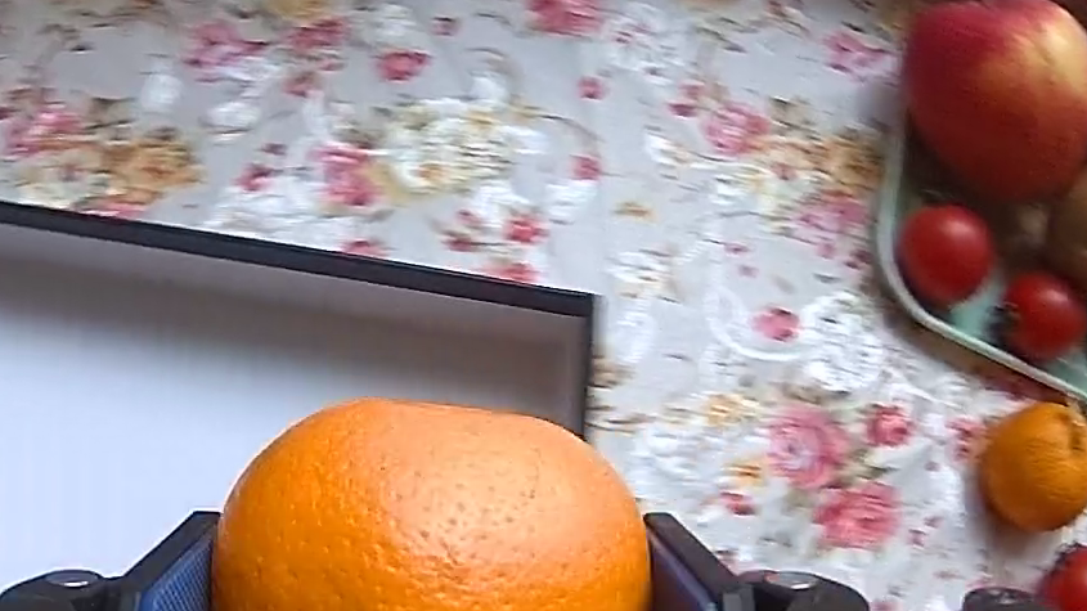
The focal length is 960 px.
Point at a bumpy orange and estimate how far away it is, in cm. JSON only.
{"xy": [432, 582], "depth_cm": 11.3}
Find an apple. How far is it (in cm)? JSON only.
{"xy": [997, 76], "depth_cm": 26.9}
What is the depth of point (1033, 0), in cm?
27.9
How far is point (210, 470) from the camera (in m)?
0.265
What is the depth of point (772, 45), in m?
0.344
